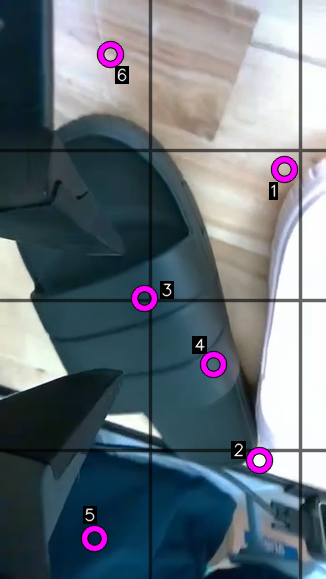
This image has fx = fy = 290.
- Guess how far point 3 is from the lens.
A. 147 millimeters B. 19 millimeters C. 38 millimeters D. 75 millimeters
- A
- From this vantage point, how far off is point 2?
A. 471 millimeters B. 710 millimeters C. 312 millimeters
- C
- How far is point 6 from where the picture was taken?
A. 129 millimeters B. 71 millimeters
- A
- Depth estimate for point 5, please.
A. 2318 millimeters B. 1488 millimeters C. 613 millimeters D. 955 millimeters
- C
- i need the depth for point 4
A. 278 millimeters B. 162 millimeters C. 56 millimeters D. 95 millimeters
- B
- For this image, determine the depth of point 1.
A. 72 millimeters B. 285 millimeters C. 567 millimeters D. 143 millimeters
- D
